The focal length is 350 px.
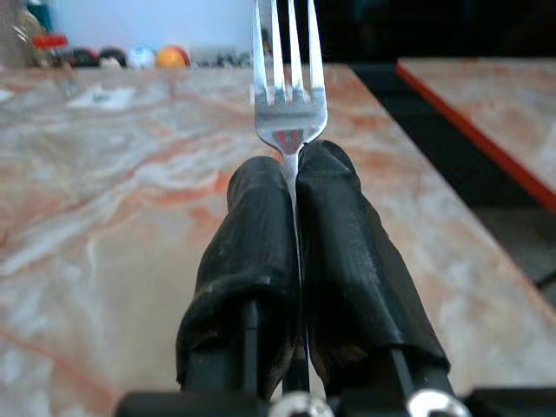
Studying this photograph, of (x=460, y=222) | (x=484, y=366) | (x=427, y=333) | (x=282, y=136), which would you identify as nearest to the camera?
(x=427, y=333)

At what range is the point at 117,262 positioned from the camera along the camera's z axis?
0.266m

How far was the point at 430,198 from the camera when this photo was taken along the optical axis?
13.44 inches

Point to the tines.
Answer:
(296, 65)

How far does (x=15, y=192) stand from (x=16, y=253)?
0.105 meters

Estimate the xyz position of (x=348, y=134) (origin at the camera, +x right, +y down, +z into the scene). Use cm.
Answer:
(10.0, -9.7, 47.0)

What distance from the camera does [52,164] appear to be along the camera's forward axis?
0.398 metres

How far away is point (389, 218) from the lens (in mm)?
314

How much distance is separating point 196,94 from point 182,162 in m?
0.267

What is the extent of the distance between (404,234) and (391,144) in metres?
0.185

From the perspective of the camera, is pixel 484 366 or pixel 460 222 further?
pixel 460 222

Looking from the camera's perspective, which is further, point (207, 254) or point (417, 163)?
point (417, 163)

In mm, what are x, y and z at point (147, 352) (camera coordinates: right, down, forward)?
(-75, 86, 204)

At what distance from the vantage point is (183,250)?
277 mm

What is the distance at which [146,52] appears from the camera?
1.228 metres

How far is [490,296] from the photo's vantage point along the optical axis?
0.240 meters

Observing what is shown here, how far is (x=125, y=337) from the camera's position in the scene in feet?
0.697

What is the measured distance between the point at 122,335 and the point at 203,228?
0.111m
